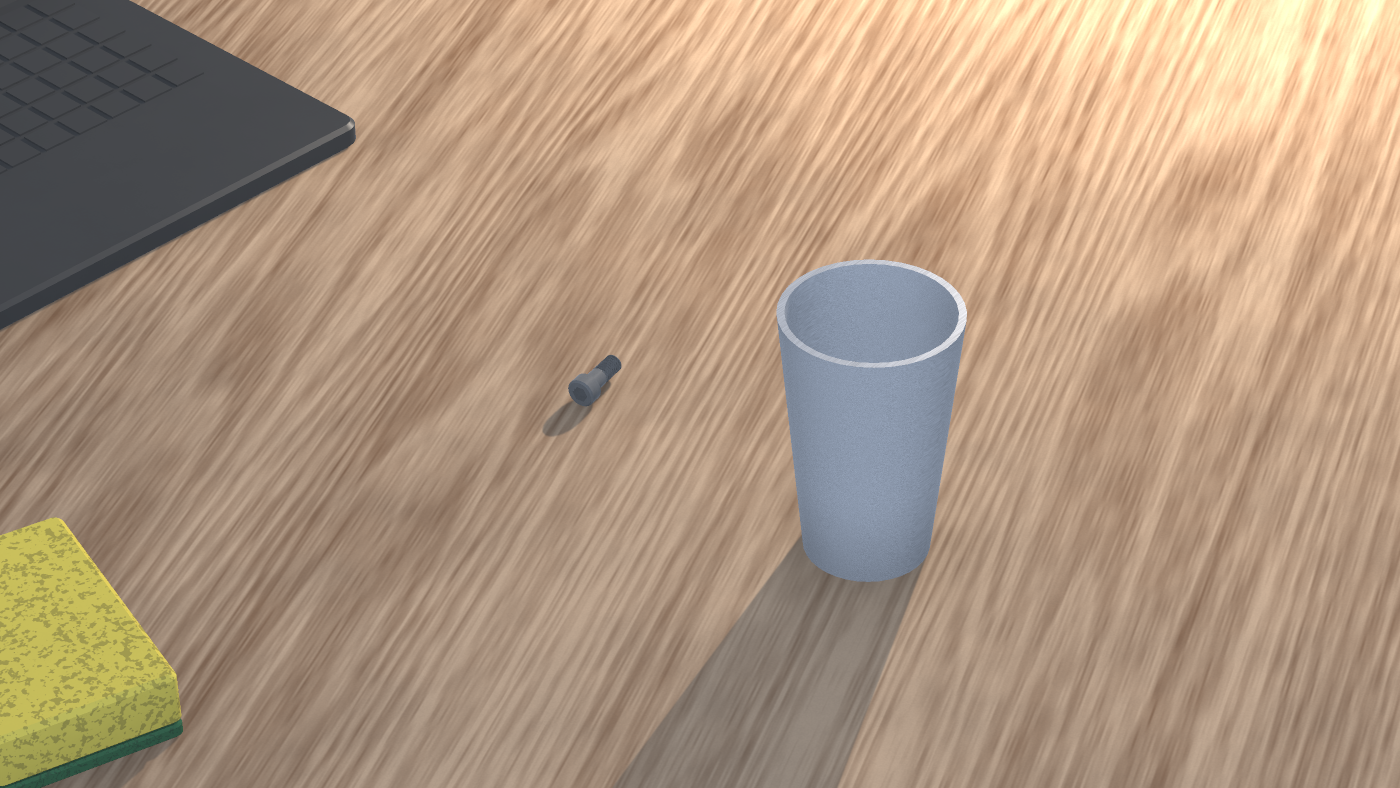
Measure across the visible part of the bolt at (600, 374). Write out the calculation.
Physical size ≈ 2.6 cm
Edge pixels: (573, 399), (618, 359)
Size in pixels = √((618 − 573)² + (399 − 359)²) = 60 px
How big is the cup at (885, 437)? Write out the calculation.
Physical size ≈ 12.3 cm
Edge pixels: (865, 260), (901, 575)
Size in pixels = √((901 − 865)² + (575 − 260)²) = 317 px
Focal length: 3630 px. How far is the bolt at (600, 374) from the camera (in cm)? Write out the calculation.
Distance = focal length × physical size / size in pixels = 3630 × 2.6 / 60 = 157.3 cm
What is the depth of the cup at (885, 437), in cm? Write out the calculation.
Distance = focal length × physical size / size in pixels = 3630 × 12.3 / 317 = 140.8 cm
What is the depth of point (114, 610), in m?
1.337
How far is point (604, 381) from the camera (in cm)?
149.0
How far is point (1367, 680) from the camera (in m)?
1.343
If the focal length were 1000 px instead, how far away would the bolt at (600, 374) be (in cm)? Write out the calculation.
Distance = focal length × physical size / size in pixels = 1000 × 2.6 / 60 = 43.3 cm
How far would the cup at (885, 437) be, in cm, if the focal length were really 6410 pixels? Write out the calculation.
Distance = focal length × physical size / size in pixels = 6410 × 12.3 / 317 = 248.7 cm
